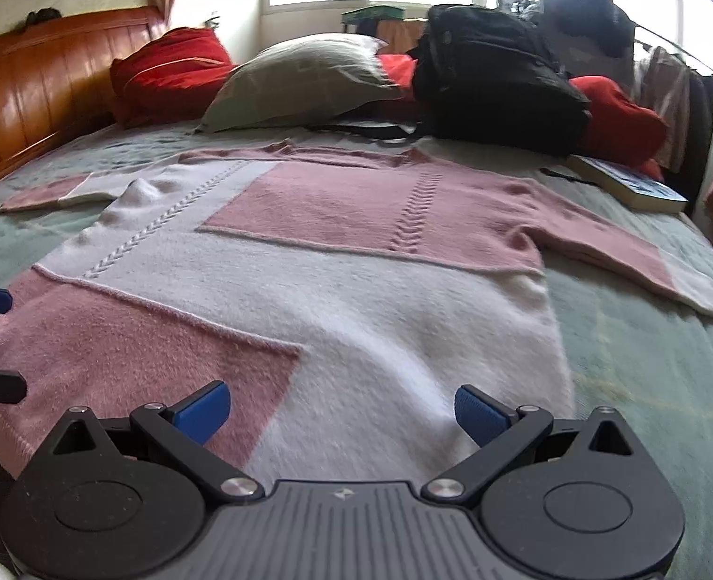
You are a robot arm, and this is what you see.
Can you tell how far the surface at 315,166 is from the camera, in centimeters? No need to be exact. about 40 centimeters
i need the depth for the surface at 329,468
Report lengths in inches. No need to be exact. about 5 inches
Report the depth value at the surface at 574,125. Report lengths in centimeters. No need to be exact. about 51 centimeters
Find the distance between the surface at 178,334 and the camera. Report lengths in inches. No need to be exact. about 7 inches
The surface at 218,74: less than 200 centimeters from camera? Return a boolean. true
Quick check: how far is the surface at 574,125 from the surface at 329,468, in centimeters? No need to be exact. about 68 centimeters
